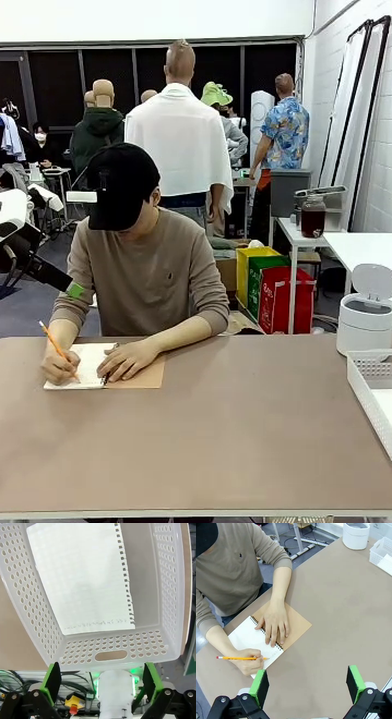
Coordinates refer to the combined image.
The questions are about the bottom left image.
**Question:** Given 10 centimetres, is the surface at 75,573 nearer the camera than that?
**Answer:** no

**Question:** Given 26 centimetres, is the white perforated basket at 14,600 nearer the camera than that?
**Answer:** yes

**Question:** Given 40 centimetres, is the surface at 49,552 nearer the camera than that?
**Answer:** yes

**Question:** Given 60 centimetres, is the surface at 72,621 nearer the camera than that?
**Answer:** yes

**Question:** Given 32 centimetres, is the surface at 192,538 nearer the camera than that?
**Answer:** no

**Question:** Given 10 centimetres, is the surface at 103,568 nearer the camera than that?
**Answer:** no

